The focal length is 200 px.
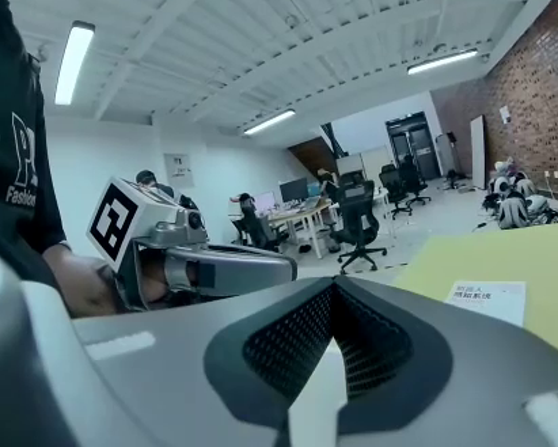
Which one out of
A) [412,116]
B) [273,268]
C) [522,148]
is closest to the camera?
[273,268]

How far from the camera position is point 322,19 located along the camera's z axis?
1.572 meters

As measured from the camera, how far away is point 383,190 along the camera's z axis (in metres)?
2.714

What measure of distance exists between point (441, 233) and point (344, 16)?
3106 mm

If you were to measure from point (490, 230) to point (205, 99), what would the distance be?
183.89 inches

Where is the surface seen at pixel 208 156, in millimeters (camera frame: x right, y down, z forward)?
(-1410, -1230, 3918)

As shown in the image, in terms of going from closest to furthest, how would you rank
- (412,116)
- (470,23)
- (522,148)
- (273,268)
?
(273,268)
(470,23)
(522,148)
(412,116)

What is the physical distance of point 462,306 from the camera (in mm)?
349

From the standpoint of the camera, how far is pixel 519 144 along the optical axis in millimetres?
1800

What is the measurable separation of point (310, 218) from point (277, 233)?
1.737 ft

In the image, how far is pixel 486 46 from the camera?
1505 millimetres

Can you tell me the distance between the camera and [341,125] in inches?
181.86

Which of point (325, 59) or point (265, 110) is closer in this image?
point (325, 59)

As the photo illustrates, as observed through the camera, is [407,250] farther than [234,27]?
Yes

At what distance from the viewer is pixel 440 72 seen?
96.13 inches

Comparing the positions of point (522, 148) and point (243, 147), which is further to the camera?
point (243, 147)

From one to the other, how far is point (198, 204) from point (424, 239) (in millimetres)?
3627

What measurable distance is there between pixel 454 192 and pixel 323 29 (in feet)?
15.626

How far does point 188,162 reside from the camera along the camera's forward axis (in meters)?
3.517

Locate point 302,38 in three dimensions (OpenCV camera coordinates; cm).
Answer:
(14.8, -224.3, 190.6)

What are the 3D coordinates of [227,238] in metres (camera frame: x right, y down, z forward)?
(-0.990, 0.295, 4.119)

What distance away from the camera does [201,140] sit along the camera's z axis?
12.393 feet

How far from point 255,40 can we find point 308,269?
3041 mm
